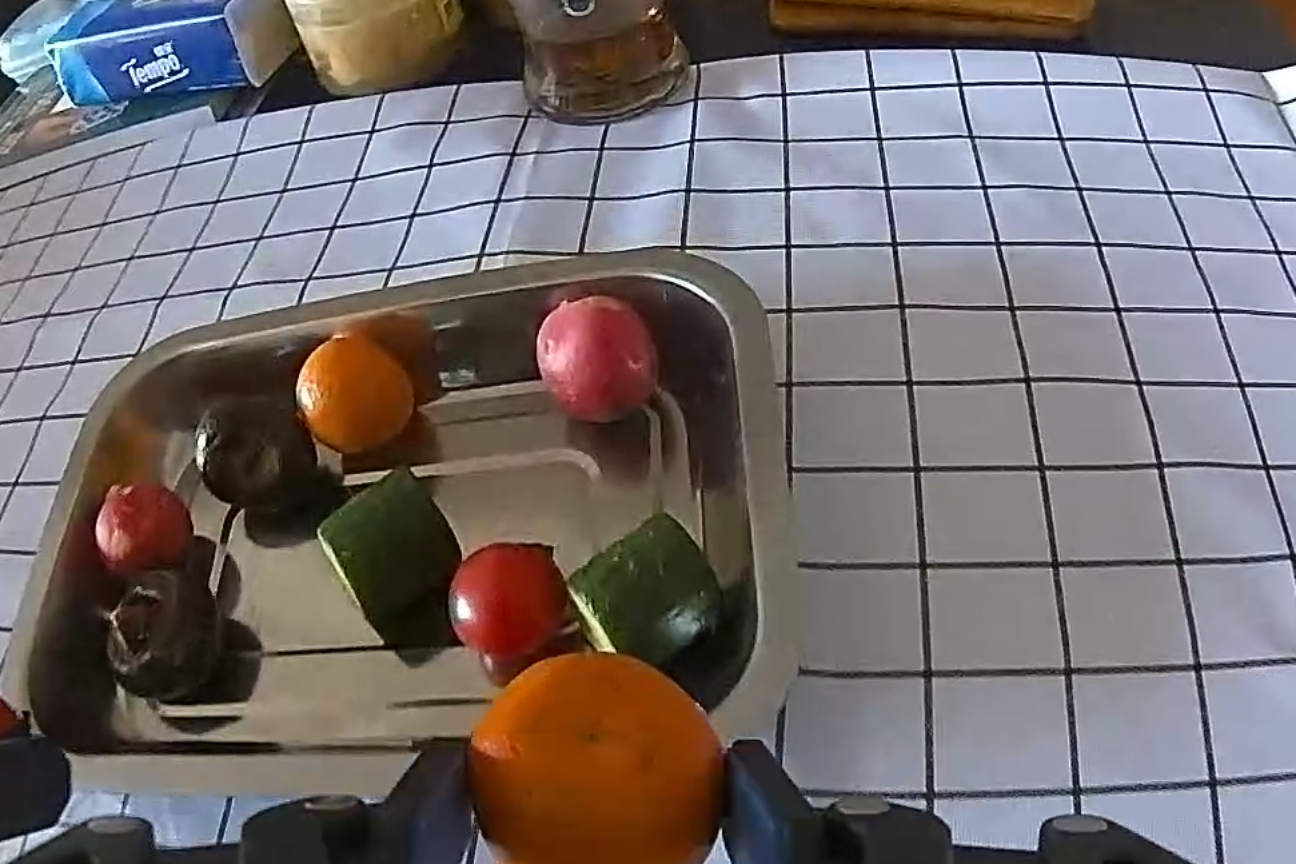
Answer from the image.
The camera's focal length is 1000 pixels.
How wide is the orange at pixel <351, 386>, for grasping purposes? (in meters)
Around 0.042 meters.

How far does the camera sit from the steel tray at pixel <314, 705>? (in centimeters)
Around 30.1 centimeters.

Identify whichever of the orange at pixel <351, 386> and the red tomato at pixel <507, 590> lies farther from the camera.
The orange.

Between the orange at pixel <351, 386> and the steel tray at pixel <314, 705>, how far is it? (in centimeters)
Around 10.8 centimeters.

